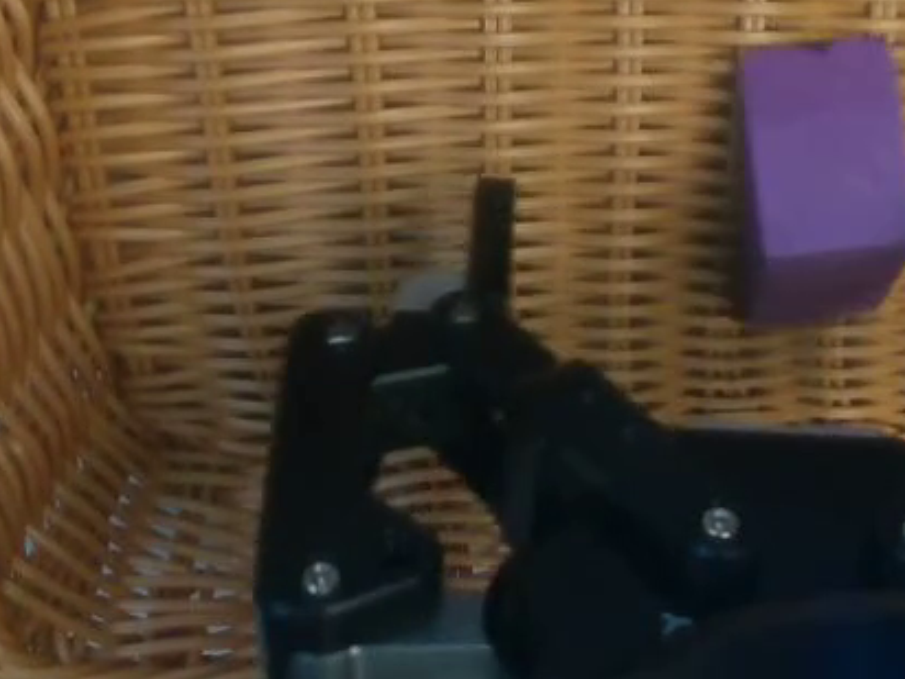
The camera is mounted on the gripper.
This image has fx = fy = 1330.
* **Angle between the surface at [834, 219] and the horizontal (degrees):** 39
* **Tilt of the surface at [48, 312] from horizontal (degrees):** 66
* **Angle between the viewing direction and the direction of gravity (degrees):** 23
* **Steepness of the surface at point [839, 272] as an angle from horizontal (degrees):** 45
